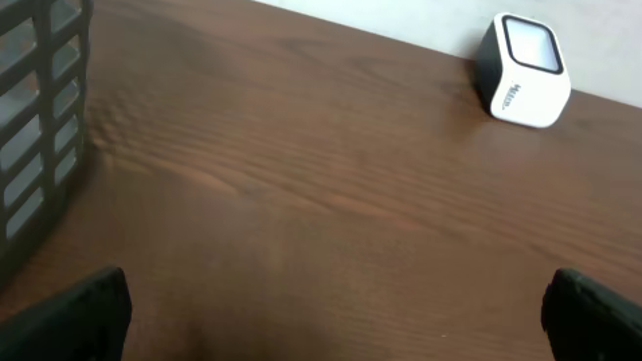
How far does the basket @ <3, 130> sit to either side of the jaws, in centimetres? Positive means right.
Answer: -12.2
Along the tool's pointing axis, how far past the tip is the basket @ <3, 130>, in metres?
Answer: 0.075
